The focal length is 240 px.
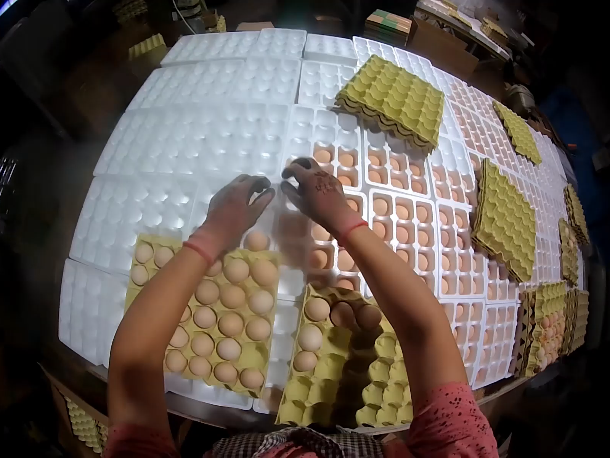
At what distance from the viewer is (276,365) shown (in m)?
0.394

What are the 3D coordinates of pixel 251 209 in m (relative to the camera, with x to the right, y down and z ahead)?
(-0.079, -0.029, 0.339)

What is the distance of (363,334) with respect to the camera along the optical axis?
1.243 ft

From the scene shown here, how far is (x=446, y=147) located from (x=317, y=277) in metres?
0.560

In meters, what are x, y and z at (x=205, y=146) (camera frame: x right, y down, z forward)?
(-0.247, -0.207, 0.521)

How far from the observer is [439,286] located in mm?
466

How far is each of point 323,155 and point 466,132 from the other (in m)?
0.582

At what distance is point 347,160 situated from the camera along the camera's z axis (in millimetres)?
563

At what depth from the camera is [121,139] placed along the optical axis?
504 mm

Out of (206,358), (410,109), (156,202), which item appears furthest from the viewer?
(410,109)

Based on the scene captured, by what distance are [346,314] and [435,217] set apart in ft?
1.089

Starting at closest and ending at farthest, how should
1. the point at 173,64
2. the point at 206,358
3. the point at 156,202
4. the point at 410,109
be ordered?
the point at 206,358, the point at 156,202, the point at 410,109, the point at 173,64

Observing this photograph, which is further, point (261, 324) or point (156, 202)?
point (156, 202)

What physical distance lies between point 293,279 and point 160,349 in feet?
1.040

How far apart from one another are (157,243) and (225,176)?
21.5 centimetres

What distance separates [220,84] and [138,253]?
1.808 ft

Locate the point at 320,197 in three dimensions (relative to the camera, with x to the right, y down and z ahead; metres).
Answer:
(0.024, -0.047, 0.347)

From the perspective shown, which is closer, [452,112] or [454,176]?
[454,176]

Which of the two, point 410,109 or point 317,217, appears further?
point 410,109

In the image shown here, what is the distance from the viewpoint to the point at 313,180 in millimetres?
352

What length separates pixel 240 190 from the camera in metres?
0.339

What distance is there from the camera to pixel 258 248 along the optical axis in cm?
43.8

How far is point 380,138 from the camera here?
56.3 centimetres
